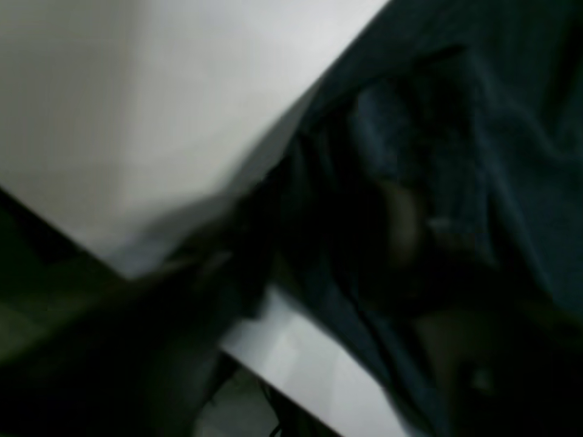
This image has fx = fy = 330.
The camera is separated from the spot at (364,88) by 11.5cm.
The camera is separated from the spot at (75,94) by 10.0cm.
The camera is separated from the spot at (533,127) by 13.5cm.
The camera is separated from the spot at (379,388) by 15.4cm.
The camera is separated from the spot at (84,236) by 10.9cm.
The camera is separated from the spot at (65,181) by 10.4cm.
